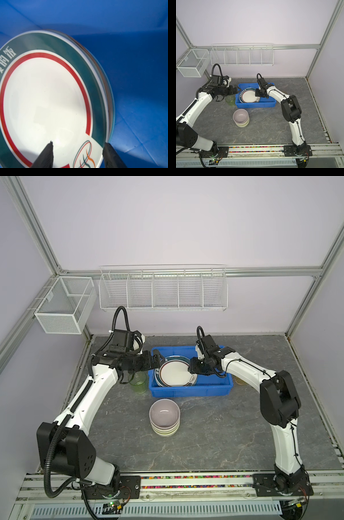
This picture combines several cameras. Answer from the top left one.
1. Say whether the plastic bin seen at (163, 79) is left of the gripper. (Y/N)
N
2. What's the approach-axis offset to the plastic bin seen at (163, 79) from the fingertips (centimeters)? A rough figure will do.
About 6 centimeters
